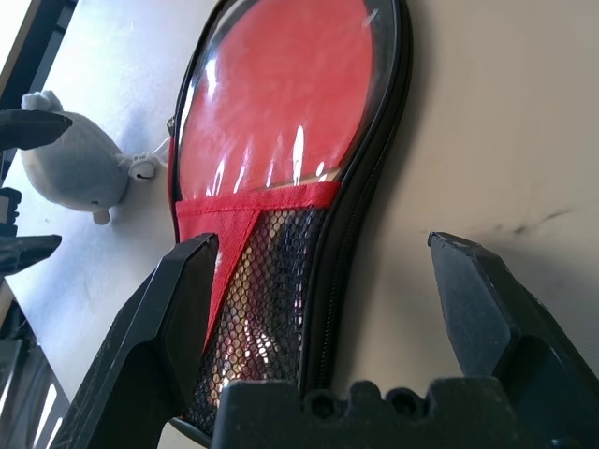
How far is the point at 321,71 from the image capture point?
197 millimetres

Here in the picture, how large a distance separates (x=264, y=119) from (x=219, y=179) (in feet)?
0.145

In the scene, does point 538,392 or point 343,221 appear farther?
point 343,221

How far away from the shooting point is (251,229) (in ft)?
0.617

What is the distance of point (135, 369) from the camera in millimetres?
73

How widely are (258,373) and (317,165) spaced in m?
0.100

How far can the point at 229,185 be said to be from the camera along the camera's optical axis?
8.37 inches

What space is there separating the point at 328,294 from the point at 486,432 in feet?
0.339

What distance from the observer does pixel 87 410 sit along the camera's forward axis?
0.063 m

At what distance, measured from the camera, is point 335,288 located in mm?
157

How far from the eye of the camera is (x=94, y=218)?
0.339 meters

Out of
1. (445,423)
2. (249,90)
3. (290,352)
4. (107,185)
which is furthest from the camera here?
(107,185)

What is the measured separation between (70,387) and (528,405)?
328mm

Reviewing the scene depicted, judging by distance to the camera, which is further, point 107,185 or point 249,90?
point 107,185

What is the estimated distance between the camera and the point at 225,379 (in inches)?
6.79

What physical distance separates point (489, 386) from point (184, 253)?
7.8cm

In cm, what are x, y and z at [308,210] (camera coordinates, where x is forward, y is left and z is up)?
(16.7, -0.6, 0.6)

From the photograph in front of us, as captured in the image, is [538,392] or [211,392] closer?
[538,392]

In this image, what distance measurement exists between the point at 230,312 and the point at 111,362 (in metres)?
0.111

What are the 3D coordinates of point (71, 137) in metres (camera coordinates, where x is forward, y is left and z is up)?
(0.299, 0.183, 0.072)

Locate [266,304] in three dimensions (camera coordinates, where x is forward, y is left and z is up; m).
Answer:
(0.170, 0.013, -0.037)

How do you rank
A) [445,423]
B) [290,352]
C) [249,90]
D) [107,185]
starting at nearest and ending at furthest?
[445,423]
[290,352]
[249,90]
[107,185]

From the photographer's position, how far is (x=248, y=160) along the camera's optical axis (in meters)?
0.210
